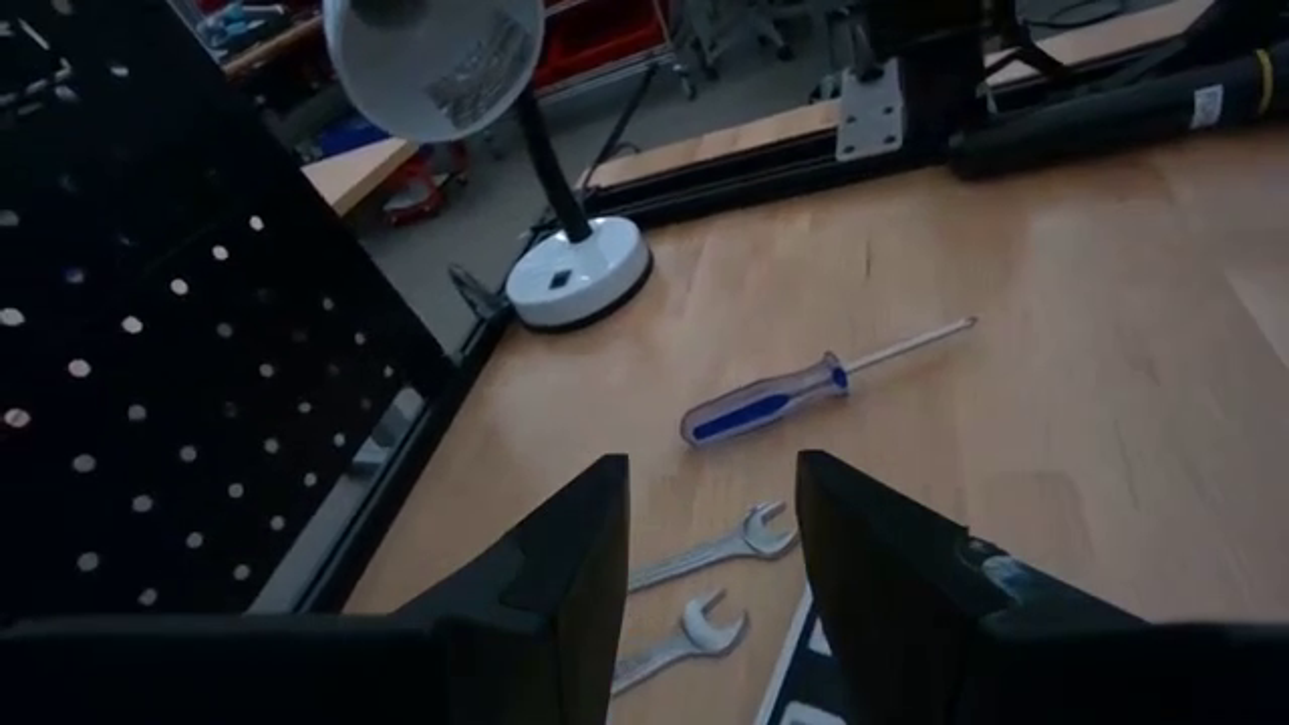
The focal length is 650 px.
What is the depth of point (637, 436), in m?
0.404
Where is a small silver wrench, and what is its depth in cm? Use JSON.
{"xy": [750, 542], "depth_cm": 31.5}
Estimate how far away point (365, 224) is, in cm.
355.7
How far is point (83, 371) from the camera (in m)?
0.308
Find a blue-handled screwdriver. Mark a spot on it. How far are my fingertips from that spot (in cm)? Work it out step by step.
Where the fingertips would meet: pixel (709, 482), depth ≈ 11.0 cm
Blue-handled screwdriver: pixel (776, 395), depth ≈ 36.1 cm
Ahead = object depth - fingertip depth = 36.1 - 11.0 = 25.1 cm
Right of the fingertips ≈ 6.0 cm
Down from the fingertips ≈ -0.4 cm
Total distance = √(ahead² + right² + down²) = √(25.1² + 6.0² + (-0.4)²) = 25.8 cm
